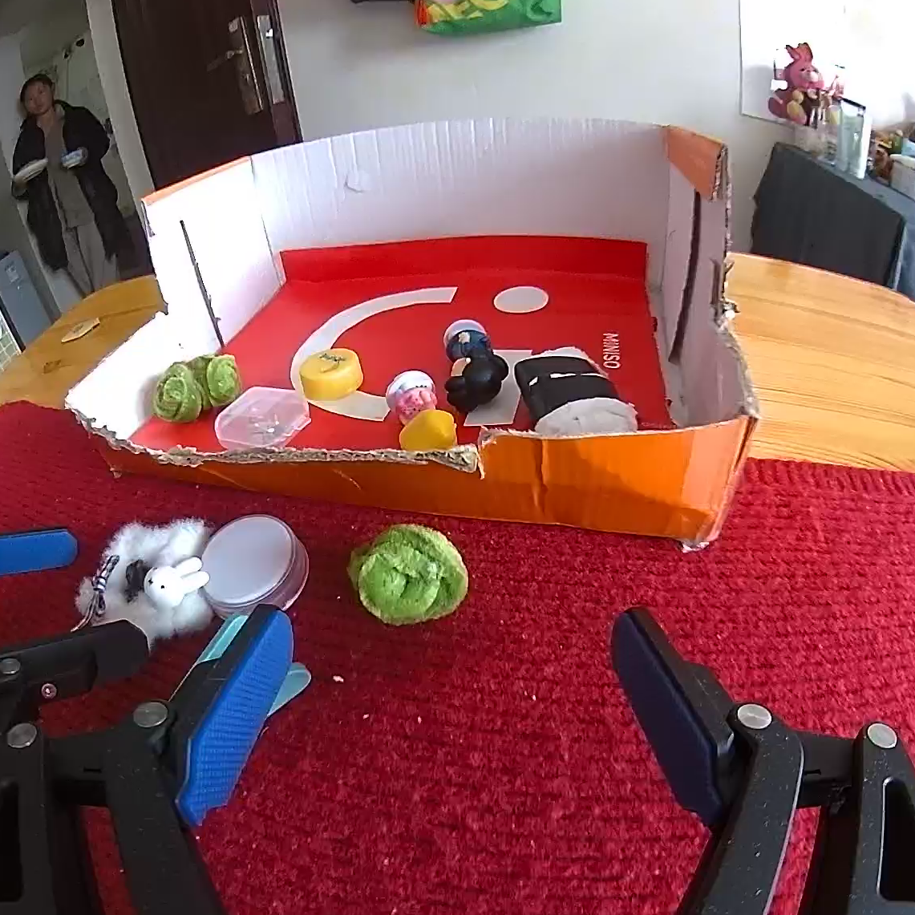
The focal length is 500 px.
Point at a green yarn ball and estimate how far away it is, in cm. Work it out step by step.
Pixel: (409, 572)
Opposite edges: (356, 594), (460, 554)
Size in the image = sqrt((460 - 356)^2 + (594 - 554)^2) = 111 px
Actual size ≈ 2.9 cm
Depth = focal length * actual size / size in the image = 500 * 2.9 / 111 = 13.1 cm
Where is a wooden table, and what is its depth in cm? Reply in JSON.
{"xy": [854, 372], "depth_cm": 21.7}
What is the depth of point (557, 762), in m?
0.111
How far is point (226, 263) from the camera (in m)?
0.279
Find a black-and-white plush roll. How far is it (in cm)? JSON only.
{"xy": [573, 396], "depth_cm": 16.4}
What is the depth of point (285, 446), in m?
0.202
